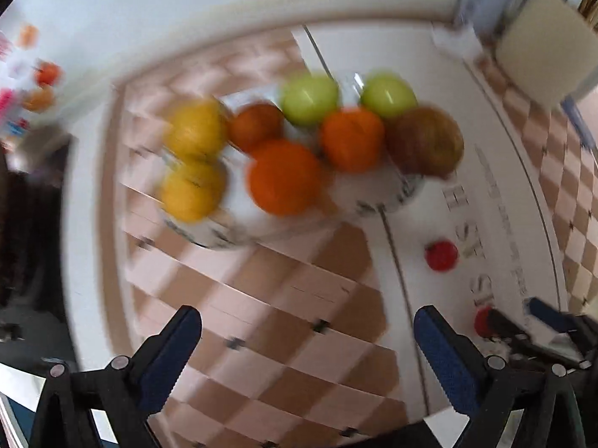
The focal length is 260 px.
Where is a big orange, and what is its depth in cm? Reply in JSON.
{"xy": [284, 173], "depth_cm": 19.9}
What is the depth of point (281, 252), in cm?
24.5
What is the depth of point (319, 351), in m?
0.227
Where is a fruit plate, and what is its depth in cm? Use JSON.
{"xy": [237, 223], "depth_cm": 24.1}
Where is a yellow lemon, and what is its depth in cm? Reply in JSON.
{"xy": [197, 134], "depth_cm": 20.4}
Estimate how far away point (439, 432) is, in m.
0.243
